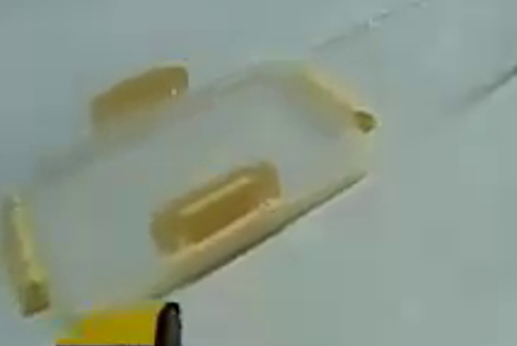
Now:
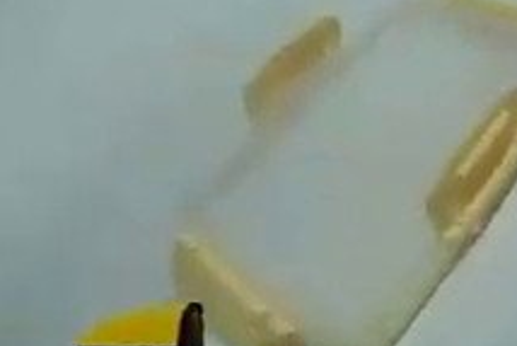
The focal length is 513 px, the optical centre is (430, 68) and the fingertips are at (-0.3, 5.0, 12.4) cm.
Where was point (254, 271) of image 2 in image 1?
[43, 237]
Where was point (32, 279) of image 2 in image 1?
out of view
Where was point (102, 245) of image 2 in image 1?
out of view
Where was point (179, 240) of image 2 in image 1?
[11, 197]
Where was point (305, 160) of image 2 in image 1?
[120, 173]
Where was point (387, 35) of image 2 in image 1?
[230, 94]
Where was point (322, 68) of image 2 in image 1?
[170, 107]
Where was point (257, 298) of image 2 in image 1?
[30, 251]
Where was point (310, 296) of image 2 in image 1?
[65, 268]
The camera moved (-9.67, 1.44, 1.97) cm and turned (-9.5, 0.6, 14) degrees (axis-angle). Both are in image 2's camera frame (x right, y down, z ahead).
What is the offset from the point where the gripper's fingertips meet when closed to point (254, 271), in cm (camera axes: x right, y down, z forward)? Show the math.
In image 1: (43, 237)
Lens distortion: too large to triangulate
Depth by eye ≈ 17.9 cm
Right of the camera ≈ -6.8 cm
Down from the camera ≈ 7.9 cm
Offset = (right, down, depth) - fingertips = (-6.8, 7.9, 17.9) - (-0.3, 5.0, 12.4) = (-6.5, 2.9, 5.5) cm
Between the fingers? no
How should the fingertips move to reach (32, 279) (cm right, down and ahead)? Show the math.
In image 1: out of view, so can't triangulate
Depth by eye ≈ 17.8 cm
Right of the camera ≈ -19.5 cm
Down from the camera ≈ 10.3 cm
Offset = (right, down, depth) - fingertips = (-19.5, 10.3, 17.8) - (-0.3, 5.0, 12.4) = (-19.2, 5.3, 5.4) cm
Between the fingers? no
